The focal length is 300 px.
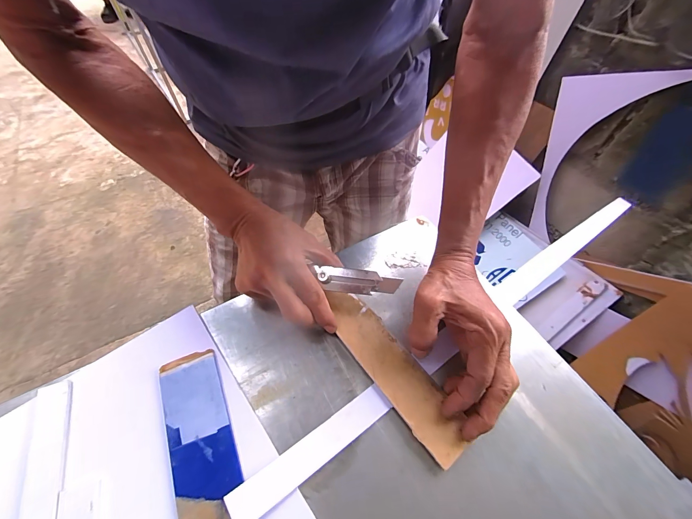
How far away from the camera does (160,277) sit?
1.198 meters

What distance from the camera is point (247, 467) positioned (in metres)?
0.248

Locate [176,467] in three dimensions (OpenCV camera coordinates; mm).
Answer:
(-140, 171, 246)

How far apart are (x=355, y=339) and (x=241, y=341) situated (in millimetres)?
120

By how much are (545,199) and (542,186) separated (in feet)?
0.138

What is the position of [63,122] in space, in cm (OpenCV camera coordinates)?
(-172.3, -83.4, 182.2)

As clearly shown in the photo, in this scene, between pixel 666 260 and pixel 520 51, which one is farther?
pixel 666 260

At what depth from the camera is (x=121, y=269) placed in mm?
1227

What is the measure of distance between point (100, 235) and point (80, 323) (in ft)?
1.417

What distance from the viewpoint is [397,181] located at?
1.521 feet

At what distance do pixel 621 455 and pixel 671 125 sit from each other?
768 mm

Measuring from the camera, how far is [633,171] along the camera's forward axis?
0.738 m

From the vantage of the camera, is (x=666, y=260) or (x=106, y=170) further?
(x=106, y=170)

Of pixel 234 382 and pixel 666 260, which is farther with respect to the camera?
pixel 666 260

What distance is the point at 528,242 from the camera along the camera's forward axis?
0.952m

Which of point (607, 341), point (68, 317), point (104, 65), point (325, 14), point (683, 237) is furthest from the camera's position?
point (68, 317)

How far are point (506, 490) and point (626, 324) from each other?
872 millimetres

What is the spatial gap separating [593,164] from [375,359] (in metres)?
0.884

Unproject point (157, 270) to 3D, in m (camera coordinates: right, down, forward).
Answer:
(-0.769, 0.046, 1.221)

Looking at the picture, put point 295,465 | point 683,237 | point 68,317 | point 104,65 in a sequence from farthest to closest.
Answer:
point 68,317, point 683,237, point 104,65, point 295,465

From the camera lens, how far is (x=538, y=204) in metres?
0.948

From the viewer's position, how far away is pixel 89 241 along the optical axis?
1305 millimetres

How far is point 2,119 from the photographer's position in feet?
5.949
